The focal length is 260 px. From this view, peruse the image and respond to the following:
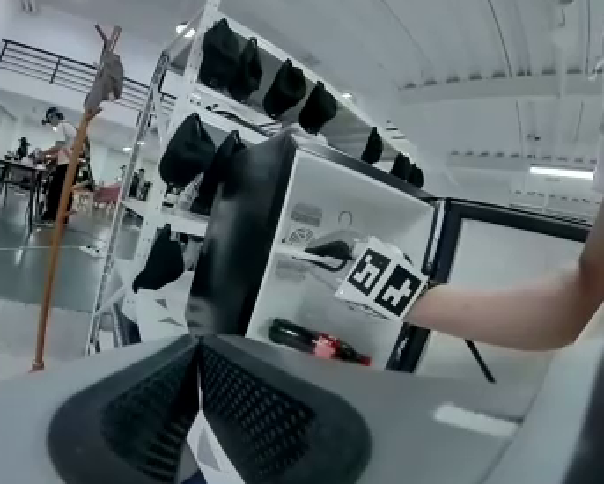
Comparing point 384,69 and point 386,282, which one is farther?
point 384,69

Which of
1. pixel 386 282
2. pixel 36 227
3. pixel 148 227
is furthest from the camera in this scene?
pixel 36 227

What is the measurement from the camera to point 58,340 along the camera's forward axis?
3.555 feet

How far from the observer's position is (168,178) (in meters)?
0.787

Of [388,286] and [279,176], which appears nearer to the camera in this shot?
[388,286]

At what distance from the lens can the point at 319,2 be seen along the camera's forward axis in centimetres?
171.8

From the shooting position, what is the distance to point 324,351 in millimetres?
618

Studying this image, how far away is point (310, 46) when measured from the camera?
2247 millimetres

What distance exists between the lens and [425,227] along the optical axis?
631mm

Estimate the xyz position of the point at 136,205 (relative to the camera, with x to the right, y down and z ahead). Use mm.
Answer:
(-712, -154, 998)

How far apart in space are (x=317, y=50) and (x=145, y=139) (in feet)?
6.578

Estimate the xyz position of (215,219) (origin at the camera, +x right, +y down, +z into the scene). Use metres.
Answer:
(-0.204, -0.054, 0.618)

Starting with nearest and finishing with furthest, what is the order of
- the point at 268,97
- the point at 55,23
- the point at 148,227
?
1. the point at 148,227
2. the point at 268,97
3. the point at 55,23

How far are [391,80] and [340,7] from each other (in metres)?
1.157

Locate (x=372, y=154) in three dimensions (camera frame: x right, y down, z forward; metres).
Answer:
(0.450, -0.522, 1.656)

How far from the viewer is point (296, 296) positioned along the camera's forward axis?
0.724m

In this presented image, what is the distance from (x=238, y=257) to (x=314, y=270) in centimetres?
13.1

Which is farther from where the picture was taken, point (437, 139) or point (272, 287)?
point (437, 139)

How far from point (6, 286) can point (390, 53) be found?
3.649m

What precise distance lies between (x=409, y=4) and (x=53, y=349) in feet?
11.217

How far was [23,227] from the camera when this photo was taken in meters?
1.843

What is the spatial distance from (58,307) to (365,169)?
1709 mm

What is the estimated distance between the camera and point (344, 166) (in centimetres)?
46.2
